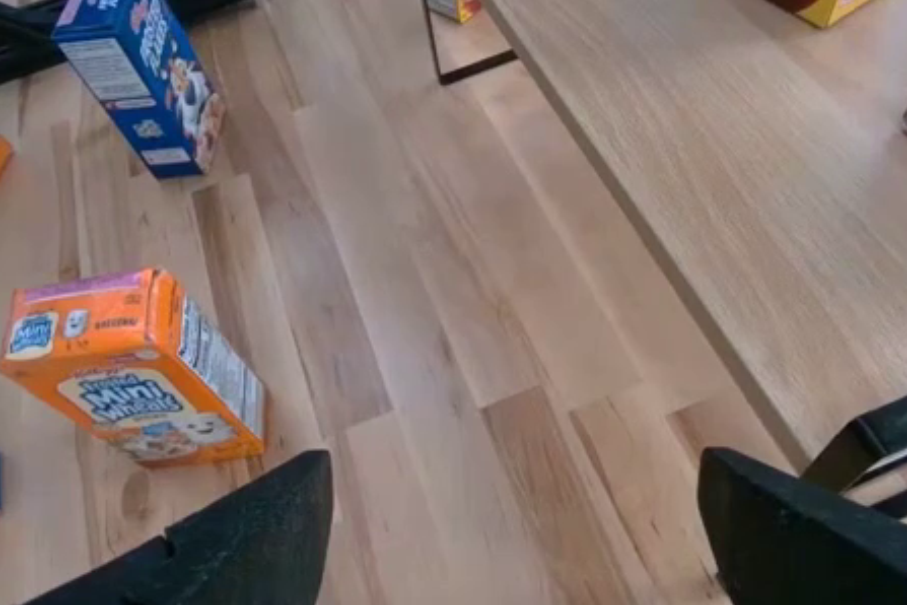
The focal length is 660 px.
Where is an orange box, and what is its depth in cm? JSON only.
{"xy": [116, 352], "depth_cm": 27.4}
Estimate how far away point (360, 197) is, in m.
0.459
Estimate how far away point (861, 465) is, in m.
0.157
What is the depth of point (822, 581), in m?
0.074
